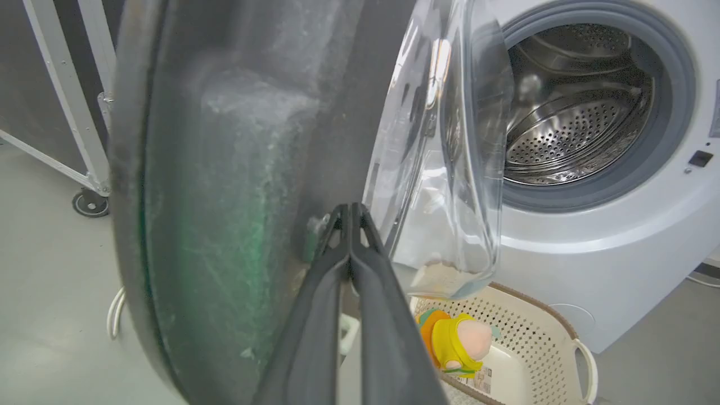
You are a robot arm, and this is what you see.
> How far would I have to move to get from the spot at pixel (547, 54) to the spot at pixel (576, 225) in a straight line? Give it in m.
About 0.460 m.
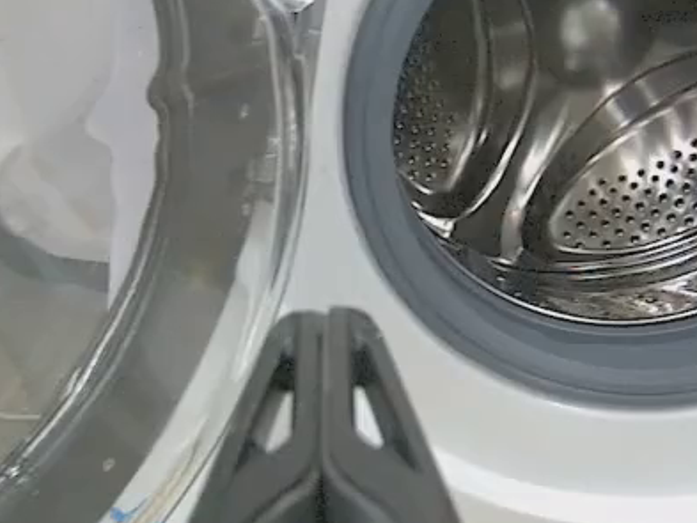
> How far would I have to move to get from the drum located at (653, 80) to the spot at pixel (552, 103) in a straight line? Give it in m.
About 0.095 m.
